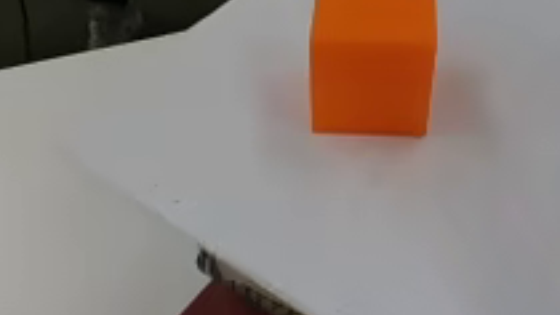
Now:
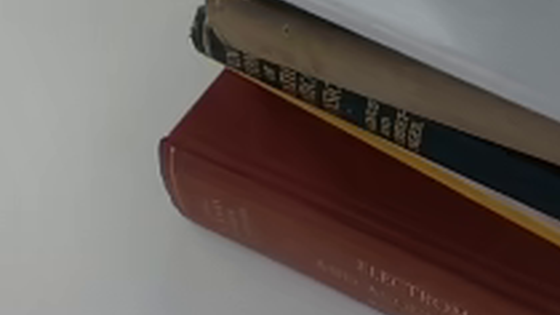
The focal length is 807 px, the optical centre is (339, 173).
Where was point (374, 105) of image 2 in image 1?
out of view
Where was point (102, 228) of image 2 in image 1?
out of view
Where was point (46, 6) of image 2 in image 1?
[64, 192]
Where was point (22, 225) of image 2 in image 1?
out of view
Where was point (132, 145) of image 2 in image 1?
out of view
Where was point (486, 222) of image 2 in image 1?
out of view
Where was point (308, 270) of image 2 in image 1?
out of view
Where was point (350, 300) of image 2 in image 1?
out of view
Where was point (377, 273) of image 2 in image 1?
out of view
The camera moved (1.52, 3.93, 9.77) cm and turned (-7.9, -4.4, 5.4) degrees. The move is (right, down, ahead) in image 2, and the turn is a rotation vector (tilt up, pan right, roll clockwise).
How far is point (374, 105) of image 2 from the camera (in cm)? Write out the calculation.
Same point in image 1: out of view, so can't triangulate
Estimated depth ≈ 24.1 cm
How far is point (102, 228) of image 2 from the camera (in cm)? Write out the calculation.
Same point in image 1: out of view, so can't triangulate
Estimated depth ≈ 32.6 cm
